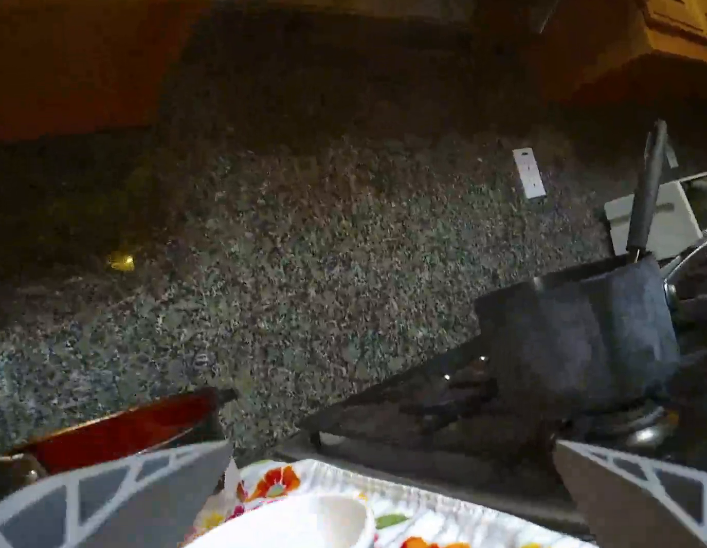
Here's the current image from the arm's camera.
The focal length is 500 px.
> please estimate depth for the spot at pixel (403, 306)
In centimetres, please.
~83.3 cm
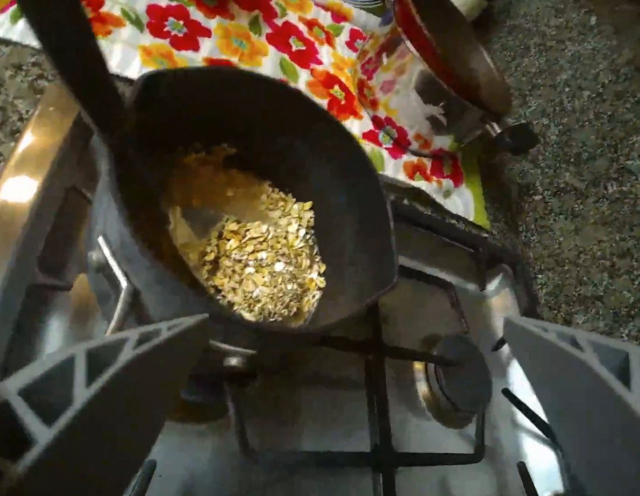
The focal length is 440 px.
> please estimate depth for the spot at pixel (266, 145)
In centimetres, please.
~27.9 cm
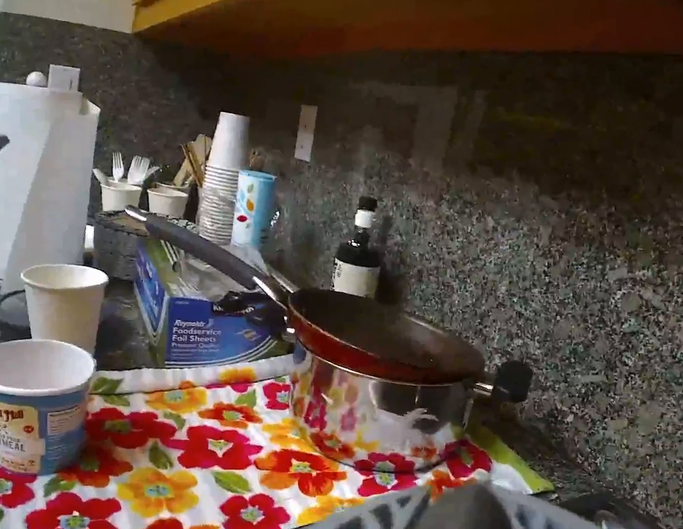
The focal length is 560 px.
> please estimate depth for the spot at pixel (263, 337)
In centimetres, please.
~69.3 cm
